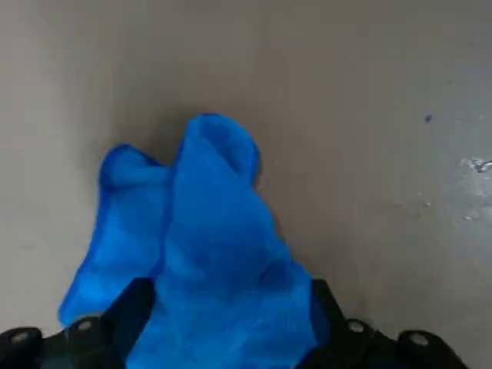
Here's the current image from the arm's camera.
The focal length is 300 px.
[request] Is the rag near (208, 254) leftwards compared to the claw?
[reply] Yes.
